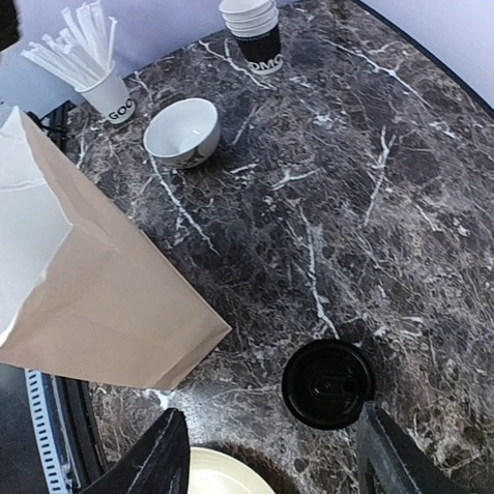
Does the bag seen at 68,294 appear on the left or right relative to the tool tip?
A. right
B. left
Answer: B
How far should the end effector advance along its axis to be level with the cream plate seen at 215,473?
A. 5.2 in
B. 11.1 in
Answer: A
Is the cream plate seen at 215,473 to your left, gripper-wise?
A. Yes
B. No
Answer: A
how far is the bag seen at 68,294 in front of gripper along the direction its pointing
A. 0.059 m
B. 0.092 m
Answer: B
